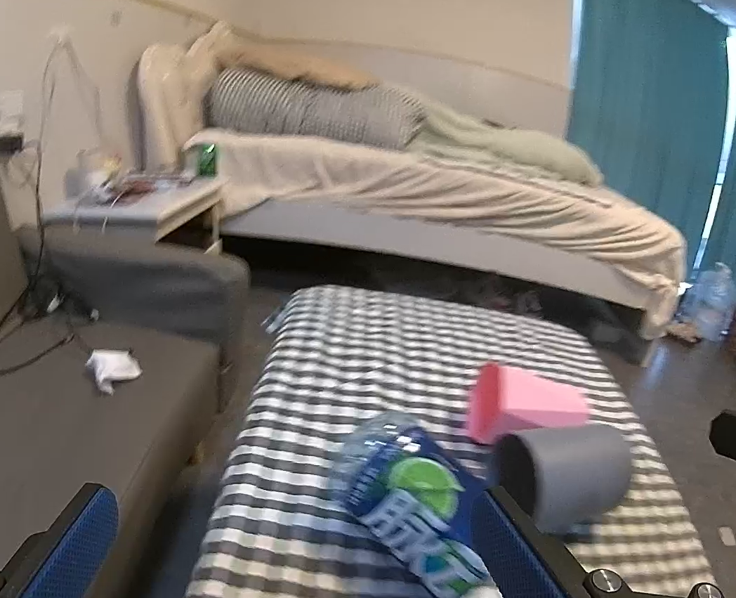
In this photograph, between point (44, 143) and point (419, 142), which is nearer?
point (44, 143)

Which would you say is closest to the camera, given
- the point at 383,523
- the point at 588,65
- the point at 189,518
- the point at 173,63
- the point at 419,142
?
the point at 383,523

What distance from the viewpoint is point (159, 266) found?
0.737m

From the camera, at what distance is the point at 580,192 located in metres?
1.589

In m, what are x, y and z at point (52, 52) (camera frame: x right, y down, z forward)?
(-0.793, -0.727, 0.803)

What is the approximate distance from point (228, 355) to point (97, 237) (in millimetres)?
390

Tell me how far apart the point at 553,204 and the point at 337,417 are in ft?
4.443

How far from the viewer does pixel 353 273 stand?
185.7 cm

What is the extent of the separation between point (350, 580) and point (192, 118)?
5.425 feet

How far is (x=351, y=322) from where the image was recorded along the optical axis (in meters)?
0.481

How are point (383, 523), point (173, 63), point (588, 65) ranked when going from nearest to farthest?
point (383, 523) < point (173, 63) < point (588, 65)

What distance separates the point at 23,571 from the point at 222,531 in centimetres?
19.0

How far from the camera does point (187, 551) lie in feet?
2.104

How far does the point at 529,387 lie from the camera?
0.314m

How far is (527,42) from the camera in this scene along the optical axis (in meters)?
2.433

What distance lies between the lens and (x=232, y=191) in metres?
1.416

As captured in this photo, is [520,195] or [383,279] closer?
[520,195]

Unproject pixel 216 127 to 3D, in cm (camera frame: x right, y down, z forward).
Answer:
(-56.3, -69.8, 154.8)

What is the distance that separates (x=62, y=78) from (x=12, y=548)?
117.1cm

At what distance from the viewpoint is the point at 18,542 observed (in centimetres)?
31.7

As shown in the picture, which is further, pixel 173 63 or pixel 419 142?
pixel 419 142

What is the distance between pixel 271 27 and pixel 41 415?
2.780m

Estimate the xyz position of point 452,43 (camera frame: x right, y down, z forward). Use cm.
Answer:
(62.0, -169.2, 246.7)
